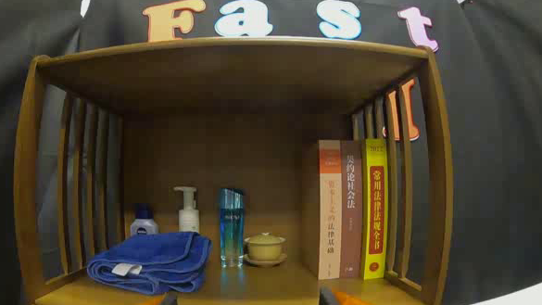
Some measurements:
- additional distance the spot at 40,29 beyond the spot at 173,264: 38.2 cm
- viewer distance to the spot at 396,32: 114.5 cm
- point-to-point distance the spot at 173,264–the spot at 363,13: 128.7 cm
- distance camera to the spot at 465,121: 108.9 cm
- sensor-to-spot at 363,13 distance: 115.5 cm
- the spot at 40,29 distance from the spot at 396,32: 143.9 cm
- the spot at 314,196–the spot at 446,65 distance: 105.5 cm
